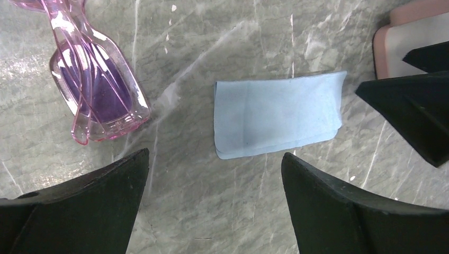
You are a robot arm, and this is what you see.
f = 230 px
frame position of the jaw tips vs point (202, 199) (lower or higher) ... higher
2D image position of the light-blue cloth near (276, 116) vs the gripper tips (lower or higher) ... higher
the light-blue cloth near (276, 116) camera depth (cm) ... 21
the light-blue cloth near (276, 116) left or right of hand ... right
